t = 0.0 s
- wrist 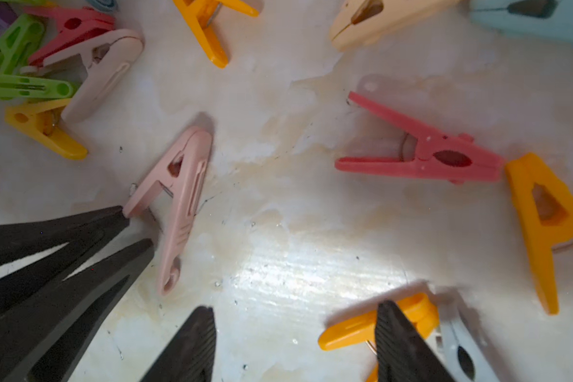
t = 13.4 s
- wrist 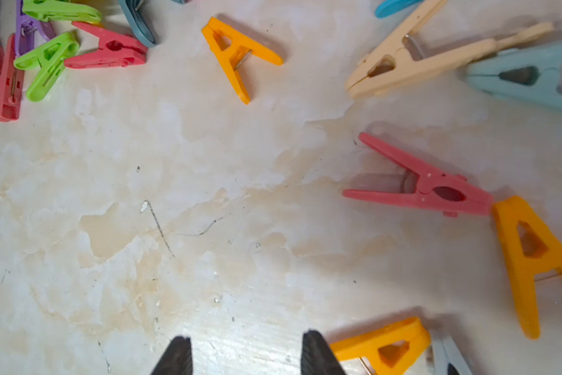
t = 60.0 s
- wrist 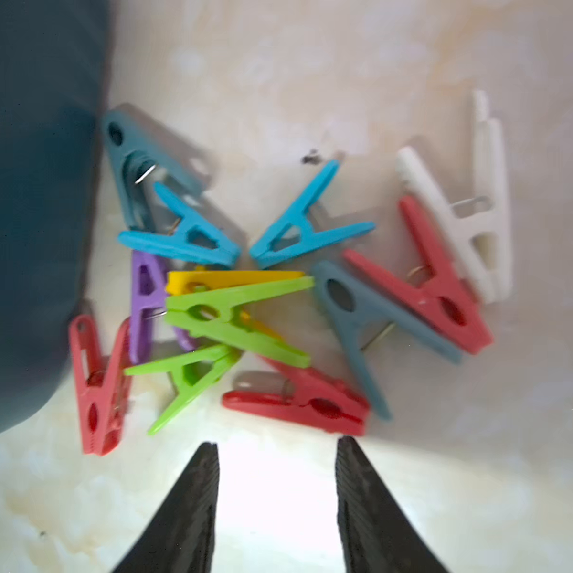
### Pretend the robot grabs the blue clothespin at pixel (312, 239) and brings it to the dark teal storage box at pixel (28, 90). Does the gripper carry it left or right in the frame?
left

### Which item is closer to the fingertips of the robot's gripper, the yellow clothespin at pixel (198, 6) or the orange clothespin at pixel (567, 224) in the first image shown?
orange clothespin

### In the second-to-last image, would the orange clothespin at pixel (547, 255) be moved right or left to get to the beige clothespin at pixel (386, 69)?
left

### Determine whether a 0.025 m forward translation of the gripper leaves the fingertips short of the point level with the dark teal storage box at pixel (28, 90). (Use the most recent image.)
Yes

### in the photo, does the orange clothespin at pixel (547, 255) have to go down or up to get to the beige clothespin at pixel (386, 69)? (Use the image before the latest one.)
up

